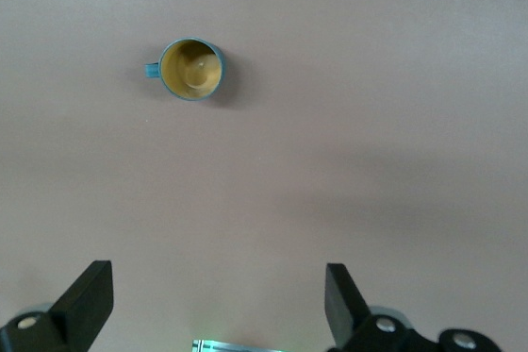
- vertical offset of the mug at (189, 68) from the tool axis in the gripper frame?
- 12.0 centimeters up.
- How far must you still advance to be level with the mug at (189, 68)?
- 41.3 centimeters.
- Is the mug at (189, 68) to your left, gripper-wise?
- Yes.
